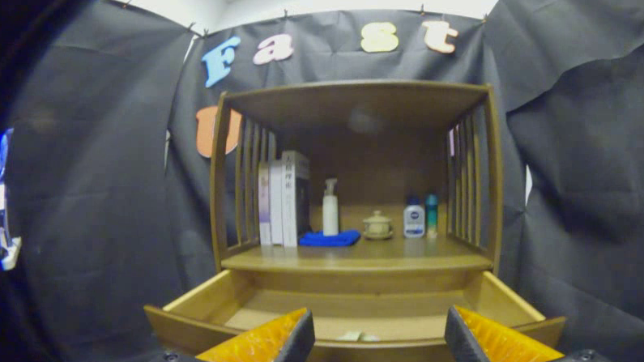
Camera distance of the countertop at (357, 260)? I'd say 494 millimeters.
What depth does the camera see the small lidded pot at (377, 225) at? Estimated at 686 millimeters.
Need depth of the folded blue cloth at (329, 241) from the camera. Around 644 millimeters.
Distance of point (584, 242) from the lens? It's 464 millimeters away.
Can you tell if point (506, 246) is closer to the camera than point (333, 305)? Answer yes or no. No
